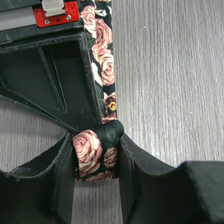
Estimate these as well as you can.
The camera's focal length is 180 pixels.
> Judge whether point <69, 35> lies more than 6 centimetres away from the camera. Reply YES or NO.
YES
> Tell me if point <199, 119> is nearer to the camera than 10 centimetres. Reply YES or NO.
NO
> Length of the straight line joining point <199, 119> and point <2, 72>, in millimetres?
157 millimetres
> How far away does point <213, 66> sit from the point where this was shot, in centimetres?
17.7 centimetres
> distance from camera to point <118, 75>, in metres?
0.165 metres
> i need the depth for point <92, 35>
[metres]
0.142 metres
